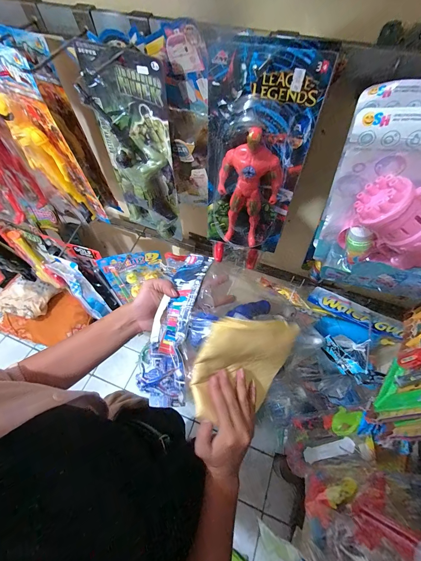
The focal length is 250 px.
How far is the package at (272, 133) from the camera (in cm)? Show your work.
Endpoints: (267, 36), (254, 261)
Actual size ≈ 36.9 cm
Size in the image = √((267 − 254)² + (261 − 36)²) = 225 px
Distance = focal length × actual size / size in the image = 250 × 36.9 / 225 = 41.0 cm
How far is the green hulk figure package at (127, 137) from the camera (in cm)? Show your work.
Endpoints: (116, 45), (136, 223)
Actual size ≈ 35.0 cm
Size in the image = √((136 − 116)² + (223 − 45)²) = 179 px
Distance = focal length × actual size / size in the image = 250 × 35.0 / 179 = 48.9 cm
